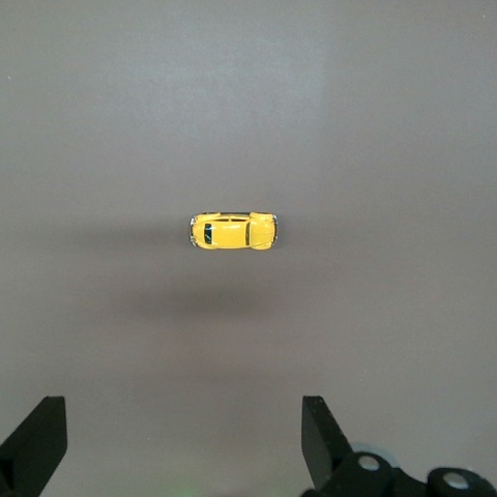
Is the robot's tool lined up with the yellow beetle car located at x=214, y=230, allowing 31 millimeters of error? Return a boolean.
False
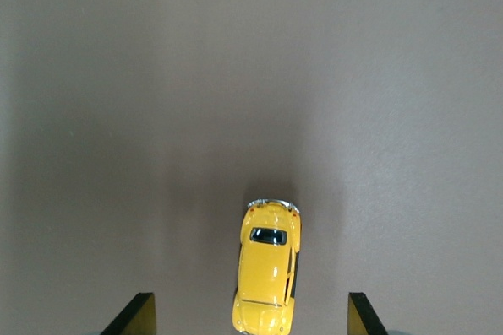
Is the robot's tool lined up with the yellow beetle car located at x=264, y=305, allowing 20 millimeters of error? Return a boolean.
False
